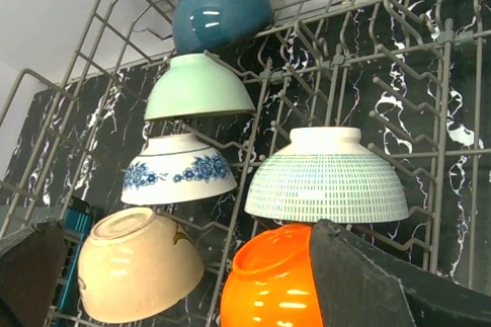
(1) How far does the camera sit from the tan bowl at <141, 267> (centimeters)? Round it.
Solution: 35 cm
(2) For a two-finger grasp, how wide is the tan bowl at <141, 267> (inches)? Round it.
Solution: 4 in
